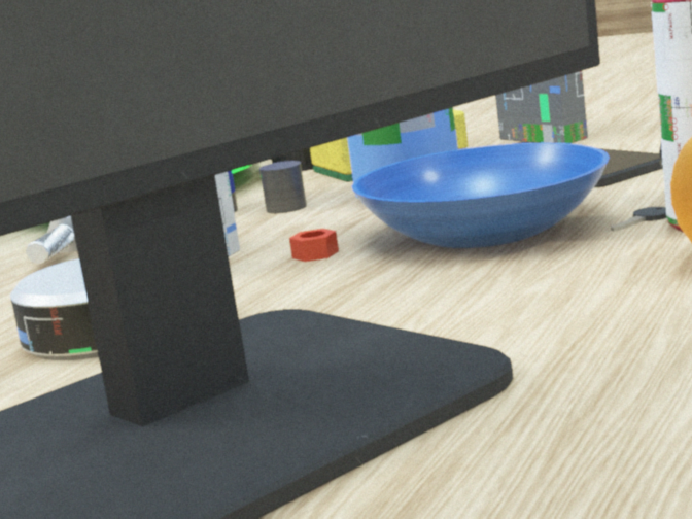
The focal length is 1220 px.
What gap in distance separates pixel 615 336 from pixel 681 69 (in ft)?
0.619

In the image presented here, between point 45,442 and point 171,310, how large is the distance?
0.073m

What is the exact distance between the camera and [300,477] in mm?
427

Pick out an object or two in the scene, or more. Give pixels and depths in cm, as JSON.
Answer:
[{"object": "bolt", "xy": [53, 241], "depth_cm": 82.8}, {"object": "cylinder", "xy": [283, 187], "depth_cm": 88.6}, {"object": "key", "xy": [642, 217], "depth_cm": 72.8}, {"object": "bowl", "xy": [480, 180], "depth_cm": 81.2}]

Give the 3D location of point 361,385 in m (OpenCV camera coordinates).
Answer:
(0.007, 0.052, 0.501)

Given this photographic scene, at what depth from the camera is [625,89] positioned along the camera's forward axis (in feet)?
4.068

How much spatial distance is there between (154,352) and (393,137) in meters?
0.385

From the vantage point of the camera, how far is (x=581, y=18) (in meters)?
0.634

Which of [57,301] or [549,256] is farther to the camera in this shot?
[549,256]

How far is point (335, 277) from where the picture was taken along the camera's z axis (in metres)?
0.704

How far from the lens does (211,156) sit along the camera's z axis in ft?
1.598

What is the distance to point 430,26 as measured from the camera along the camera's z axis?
1.843 ft

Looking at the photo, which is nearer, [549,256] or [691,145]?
[691,145]

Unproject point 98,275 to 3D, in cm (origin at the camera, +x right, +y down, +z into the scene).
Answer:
(-9.8, 0.6, 48.2)

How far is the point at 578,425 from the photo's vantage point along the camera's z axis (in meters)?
0.458

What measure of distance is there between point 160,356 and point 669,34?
1.120 feet

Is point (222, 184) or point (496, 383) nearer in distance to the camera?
point (496, 383)

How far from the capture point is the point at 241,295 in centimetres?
69.5
